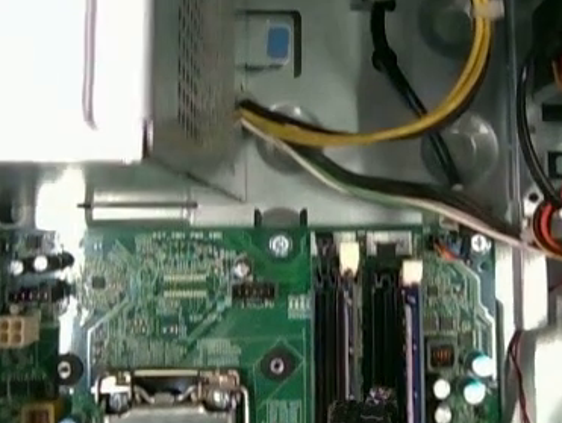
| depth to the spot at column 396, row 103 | 0.23 m. |
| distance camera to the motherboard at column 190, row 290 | 0.22 m. |
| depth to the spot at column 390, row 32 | 0.23 m. |
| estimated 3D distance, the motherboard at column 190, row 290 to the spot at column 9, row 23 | 0.15 m. |
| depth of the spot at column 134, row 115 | 0.08 m. |
